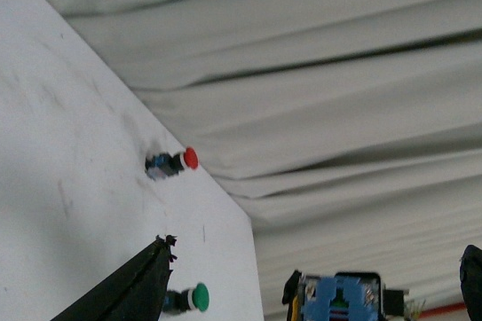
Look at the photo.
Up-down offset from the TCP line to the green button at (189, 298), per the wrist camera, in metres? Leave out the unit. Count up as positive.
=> -0.310
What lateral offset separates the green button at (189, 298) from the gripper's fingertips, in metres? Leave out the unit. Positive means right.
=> -0.128
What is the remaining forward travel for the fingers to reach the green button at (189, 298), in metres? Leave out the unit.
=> 0.236
